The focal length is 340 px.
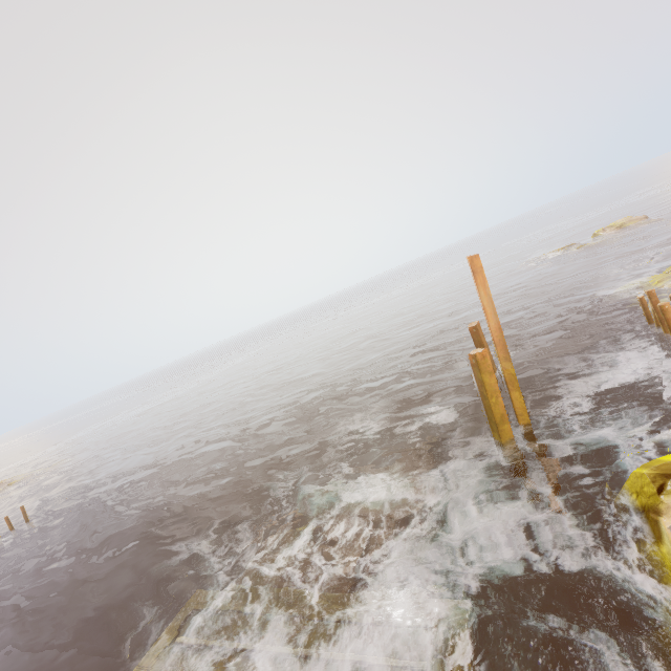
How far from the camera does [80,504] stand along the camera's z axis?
22922 millimetres

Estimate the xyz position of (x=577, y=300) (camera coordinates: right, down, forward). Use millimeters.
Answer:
(15622, -2270, 21688)

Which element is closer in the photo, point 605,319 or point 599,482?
point 599,482

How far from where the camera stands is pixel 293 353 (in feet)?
177

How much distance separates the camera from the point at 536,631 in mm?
5695

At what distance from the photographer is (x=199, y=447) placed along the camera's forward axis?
24.6 meters

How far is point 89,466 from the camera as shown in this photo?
112ft

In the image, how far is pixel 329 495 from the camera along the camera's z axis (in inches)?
443

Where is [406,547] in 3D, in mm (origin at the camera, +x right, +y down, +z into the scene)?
(1676, 5028, 7945)

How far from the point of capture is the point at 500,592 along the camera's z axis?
652 centimetres

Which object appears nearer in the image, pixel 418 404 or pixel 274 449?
pixel 418 404

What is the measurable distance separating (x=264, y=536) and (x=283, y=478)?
3413mm

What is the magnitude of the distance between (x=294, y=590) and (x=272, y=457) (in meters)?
9.79

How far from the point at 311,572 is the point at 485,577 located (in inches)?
155

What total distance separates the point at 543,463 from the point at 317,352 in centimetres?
3652

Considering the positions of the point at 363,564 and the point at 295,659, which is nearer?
the point at 295,659

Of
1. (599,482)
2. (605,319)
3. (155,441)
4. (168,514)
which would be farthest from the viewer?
(155,441)

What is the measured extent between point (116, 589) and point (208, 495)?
4779 millimetres

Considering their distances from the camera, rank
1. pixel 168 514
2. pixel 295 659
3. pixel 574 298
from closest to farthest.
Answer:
1. pixel 295 659
2. pixel 168 514
3. pixel 574 298

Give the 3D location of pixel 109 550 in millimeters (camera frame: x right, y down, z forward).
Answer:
(-9938, 9477, 14758)

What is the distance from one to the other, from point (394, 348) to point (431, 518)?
21440 mm

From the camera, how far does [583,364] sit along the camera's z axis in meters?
13.6

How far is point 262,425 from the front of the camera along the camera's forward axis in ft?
77.0
